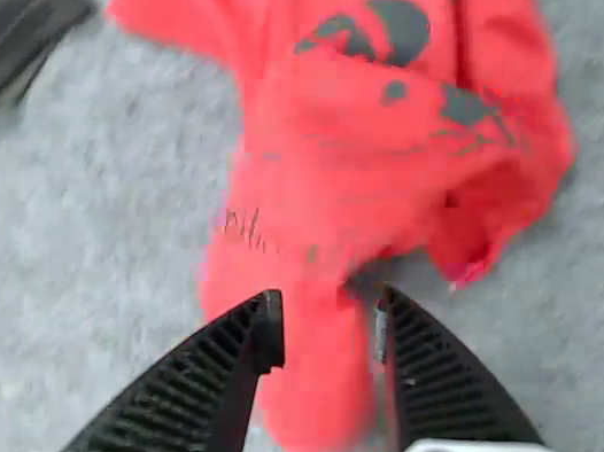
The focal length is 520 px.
Input: What's the distance from my viewpoint to the spot at [456, 450]?
Output: Maybe 7.5 cm.
Input: In this picture, how far from the camera is the spot at [486, 26]?
Output: About 25.2 cm from the camera.
Input: Checking: how far is the spot at [560, 117] from my camera right now?
Output: It's roughly 25.7 cm from the lens.
Input: How far is the spot at [109, 55] from where the picture was taken?
Output: 27.2 cm.
Input: Say how far the spot at [216, 63] is from the spot at [109, 55].
Output: That's roughly 5.6 cm.
